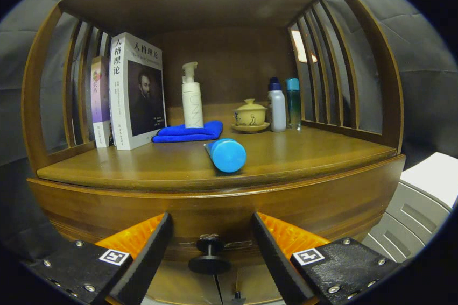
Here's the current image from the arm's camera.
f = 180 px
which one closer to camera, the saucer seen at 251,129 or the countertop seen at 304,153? countertop
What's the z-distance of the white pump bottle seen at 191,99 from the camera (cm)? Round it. 38
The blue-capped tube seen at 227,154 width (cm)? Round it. 3
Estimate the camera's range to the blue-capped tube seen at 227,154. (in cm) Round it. 16
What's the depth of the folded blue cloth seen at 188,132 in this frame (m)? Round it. 0.35
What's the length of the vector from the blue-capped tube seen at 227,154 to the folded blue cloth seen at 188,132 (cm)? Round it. 20
